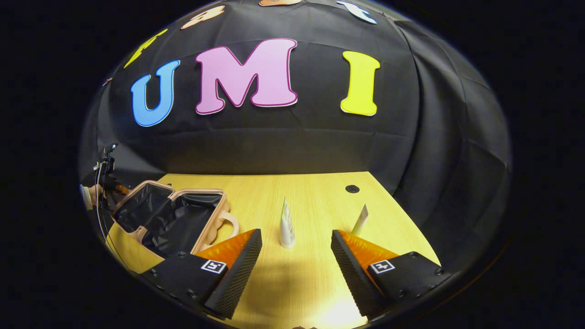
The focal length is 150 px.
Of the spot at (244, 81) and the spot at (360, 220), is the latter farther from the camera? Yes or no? no
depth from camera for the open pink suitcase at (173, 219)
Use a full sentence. Looking through the camera, the open pink suitcase at (173, 219) is about 340 mm away.
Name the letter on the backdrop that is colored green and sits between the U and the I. The M, but it's pink.
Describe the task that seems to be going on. The gripper seems to be about to pick up the small upright items, perhaps to pack them into the open case.
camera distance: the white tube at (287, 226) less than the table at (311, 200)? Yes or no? yes
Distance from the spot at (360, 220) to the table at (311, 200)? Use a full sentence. Between the table at (311, 200) and the spot at (360, 220), the distance is 213 mm.
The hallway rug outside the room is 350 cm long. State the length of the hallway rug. 350 cm
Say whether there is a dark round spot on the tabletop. Yes, there is a dark round spot near the back right of the tabletop.
